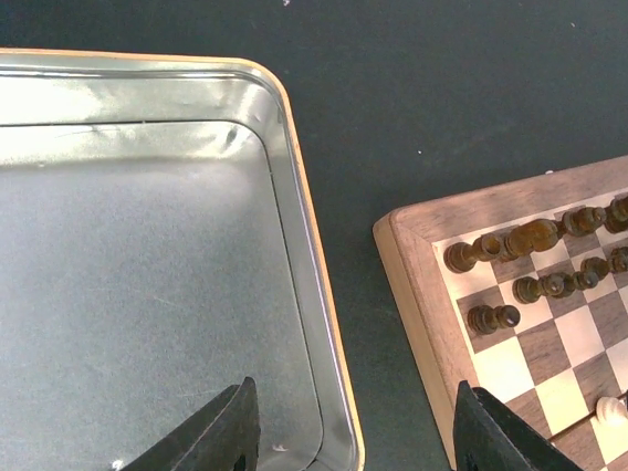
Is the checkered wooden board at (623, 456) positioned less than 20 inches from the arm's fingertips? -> yes
